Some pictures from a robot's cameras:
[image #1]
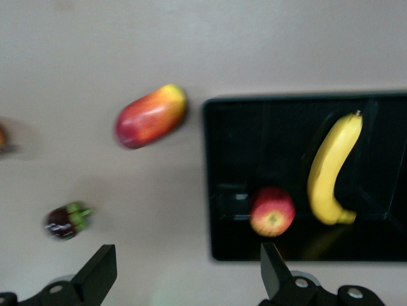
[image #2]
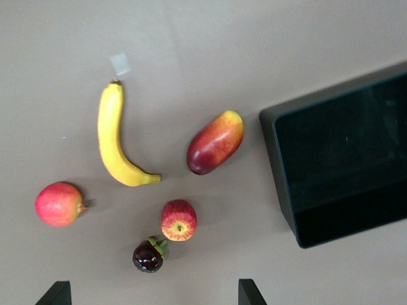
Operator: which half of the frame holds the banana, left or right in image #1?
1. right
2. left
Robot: 1
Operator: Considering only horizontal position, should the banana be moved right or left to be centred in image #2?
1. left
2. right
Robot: 2
